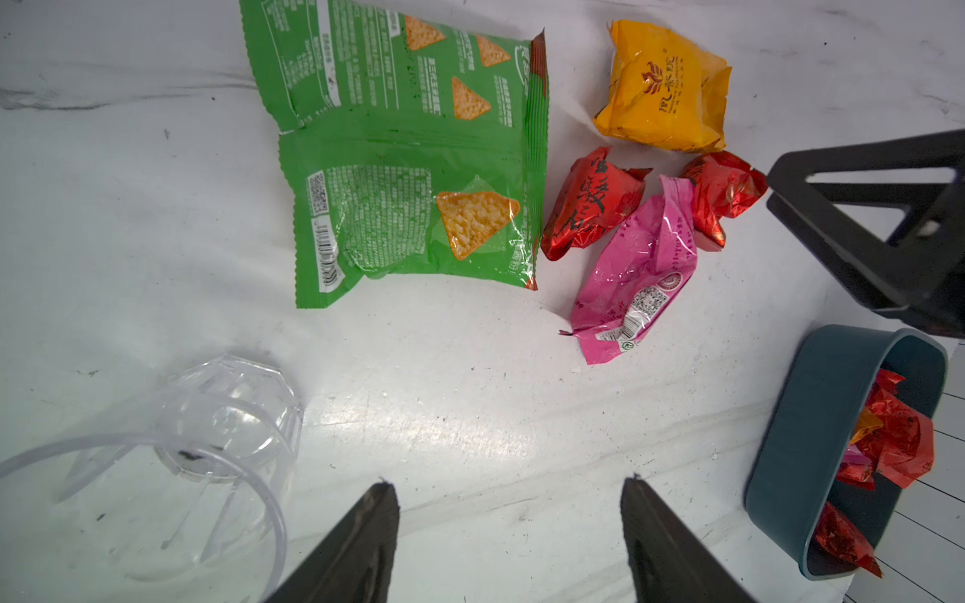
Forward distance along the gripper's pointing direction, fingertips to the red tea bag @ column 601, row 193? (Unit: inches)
5.1 in
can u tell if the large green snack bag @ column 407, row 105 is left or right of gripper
left
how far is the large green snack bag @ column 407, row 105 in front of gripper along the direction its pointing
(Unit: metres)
0.101 m
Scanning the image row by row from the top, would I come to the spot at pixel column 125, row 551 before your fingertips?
no
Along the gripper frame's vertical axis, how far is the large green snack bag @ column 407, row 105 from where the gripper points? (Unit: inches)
up by 3.6 in
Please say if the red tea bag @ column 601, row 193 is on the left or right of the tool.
right
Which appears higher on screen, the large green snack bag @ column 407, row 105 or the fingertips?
the large green snack bag @ column 407, row 105
